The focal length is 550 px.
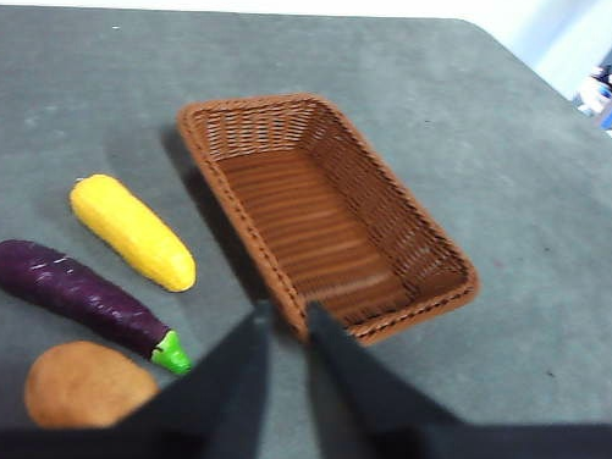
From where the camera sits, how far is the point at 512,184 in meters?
0.754

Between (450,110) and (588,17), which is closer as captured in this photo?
(450,110)

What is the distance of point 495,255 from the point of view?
0.639 meters

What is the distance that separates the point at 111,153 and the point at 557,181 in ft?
1.985

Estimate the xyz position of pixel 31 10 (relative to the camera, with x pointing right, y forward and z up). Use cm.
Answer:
(-34.1, 67.2, 27.2)

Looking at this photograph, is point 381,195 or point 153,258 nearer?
point 153,258

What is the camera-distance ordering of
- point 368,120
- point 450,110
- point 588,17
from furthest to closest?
point 588,17 > point 450,110 > point 368,120

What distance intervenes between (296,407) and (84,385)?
16.5 centimetres

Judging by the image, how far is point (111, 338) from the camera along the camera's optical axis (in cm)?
40.6

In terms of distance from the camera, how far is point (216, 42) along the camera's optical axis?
0.765 meters

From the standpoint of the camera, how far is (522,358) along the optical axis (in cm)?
54.3

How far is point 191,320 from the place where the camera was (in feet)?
1.489

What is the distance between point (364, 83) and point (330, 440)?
0.765 m

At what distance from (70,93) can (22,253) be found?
0.260m

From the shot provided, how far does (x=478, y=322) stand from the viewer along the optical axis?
0.557 metres

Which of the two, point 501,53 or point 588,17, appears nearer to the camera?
point 501,53

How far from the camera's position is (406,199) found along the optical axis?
1.803 feet

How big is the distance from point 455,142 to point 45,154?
1.738ft

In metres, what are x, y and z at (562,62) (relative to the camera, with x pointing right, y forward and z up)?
(0.635, 1.390, 0.415)

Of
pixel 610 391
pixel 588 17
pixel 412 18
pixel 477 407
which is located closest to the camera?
pixel 477 407

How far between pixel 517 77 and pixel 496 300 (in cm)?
57.5

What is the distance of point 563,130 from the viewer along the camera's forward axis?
0.921m

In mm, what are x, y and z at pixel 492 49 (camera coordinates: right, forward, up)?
(357, 1067, 346)
